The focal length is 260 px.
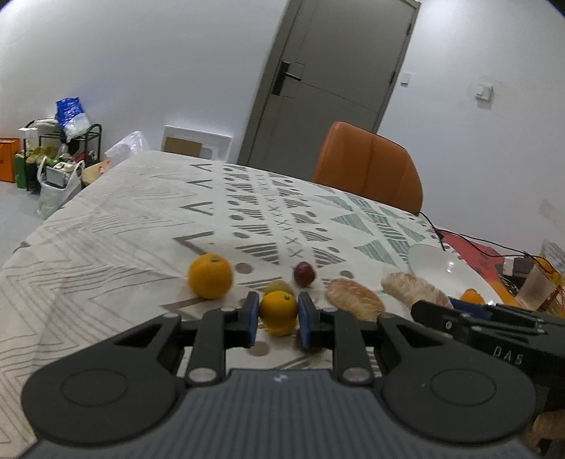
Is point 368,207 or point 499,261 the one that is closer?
point 368,207

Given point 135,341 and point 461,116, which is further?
point 461,116

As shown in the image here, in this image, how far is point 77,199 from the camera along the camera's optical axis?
253 millimetres

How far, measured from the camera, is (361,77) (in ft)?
4.830

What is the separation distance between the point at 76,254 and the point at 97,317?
0.078 metres

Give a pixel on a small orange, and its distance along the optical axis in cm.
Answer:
(278, 308), 12.8 cm

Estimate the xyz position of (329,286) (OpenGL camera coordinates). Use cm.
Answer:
(5.0, -5.1, -26.0)

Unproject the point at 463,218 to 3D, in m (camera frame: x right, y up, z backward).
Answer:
(0.817, 0.080, -0.965)

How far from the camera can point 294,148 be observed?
1.688 metres

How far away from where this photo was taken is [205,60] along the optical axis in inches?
50.68

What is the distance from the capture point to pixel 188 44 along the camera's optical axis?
1202 millimetres

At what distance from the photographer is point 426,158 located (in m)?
1.224

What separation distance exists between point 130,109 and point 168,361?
1.786 meters

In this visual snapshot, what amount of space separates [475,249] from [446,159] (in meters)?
0.658

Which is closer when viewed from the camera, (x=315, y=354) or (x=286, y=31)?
(x=315, y=354)

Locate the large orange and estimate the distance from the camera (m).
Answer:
(210, 275), 0.198 m

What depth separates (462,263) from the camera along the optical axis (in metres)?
0.361

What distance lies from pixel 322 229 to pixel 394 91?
1.692 m

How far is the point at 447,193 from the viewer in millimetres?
1067

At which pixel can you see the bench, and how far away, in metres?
(106, 219), 0.242 metres

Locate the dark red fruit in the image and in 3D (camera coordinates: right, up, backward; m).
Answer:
(304, 274), at (0.023, -0.038, -0.254)

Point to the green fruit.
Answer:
[274,286]
